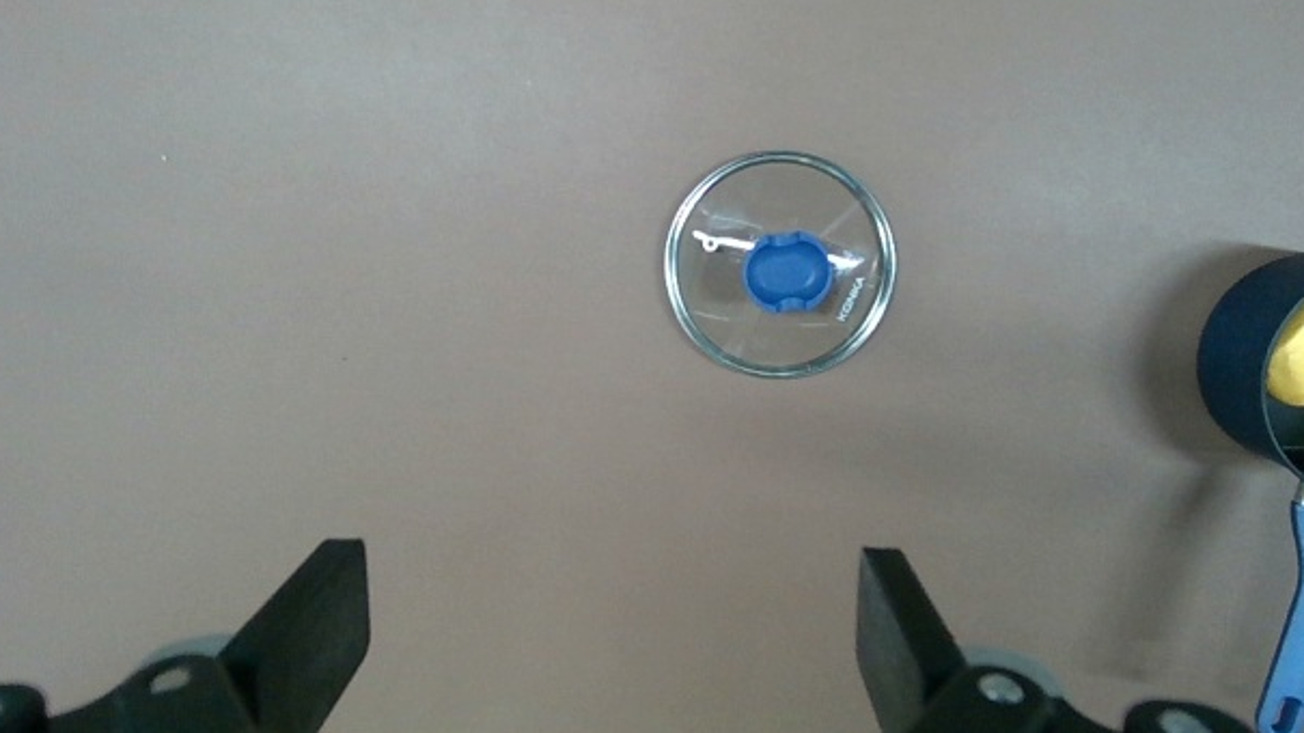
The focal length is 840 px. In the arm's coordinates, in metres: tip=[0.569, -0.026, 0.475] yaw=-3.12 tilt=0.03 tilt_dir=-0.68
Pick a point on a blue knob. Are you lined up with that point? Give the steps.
Blue knob: pixel (785, 270)
Going straight down, the gripper lands at: (669, 317)
Gap right in the image ~ 0.083 m
Gap up in the image ~ 0.037 m
Image right, in the arm's axes = (cos(yaw), sin(yaw)) = (cos(-3.12), sin(-3.12)) = (-1.000, -0.022)
Image up, in the arm's axes = (-sin(yaw), cos(yaw)) = (0.022, -1.000)
Move = gap right * image right + gap up * image up = 0.083 * (-1.000, -0.022) + 0.037 * (0.022, -1.000) = (-0.082, -0.039) m
New position = tip + move = (0.569, -0.026) + (-0.082, -0.039) = (0.487, -0.065) m
Length of the move = sqrt((-0.082)**2 + (-0.039)**2) = 0.091 m
Lined up (within 0.02 m)? 0.091 >= 0.02, so no
